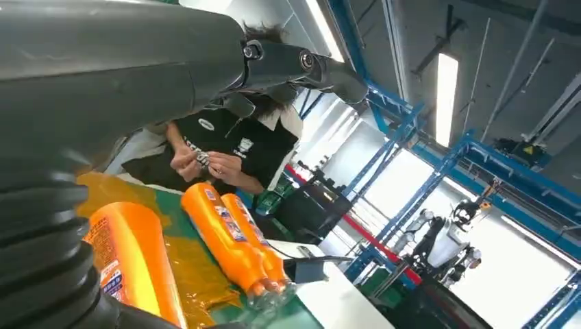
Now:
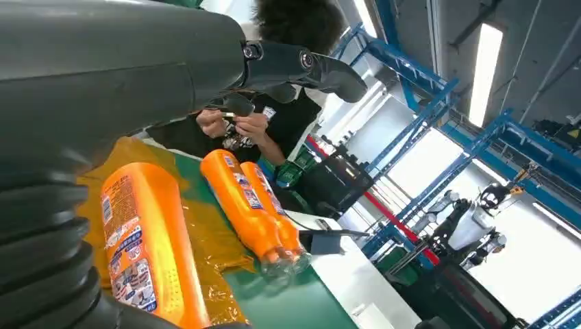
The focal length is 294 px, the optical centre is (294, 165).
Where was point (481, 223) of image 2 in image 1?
[457, 239]
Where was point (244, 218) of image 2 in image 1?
[228, 251]
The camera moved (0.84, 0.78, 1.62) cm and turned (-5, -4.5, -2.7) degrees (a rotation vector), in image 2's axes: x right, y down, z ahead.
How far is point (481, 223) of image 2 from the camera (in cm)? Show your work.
Match in image 1: (457, 239)
Lens distortion: small
Without the rotation = (457, 239) rotated by (5, 4.5, 2.7) degrees = (482, 223)
Shift in x = 482 − 481 = 1 px, too small to triangulate
Depth ≈ 256.9 cm
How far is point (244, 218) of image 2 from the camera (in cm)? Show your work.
Match in image 1: (228, 251)
Lens distortion: small
Without the rotation = (228, 251) rotated by (5, 4.5, 2.7) degrees = (250, 220)
Shift in x = 250 − 244 = 6 px, too small to triangulate
Depth ≈ 57.0 cm
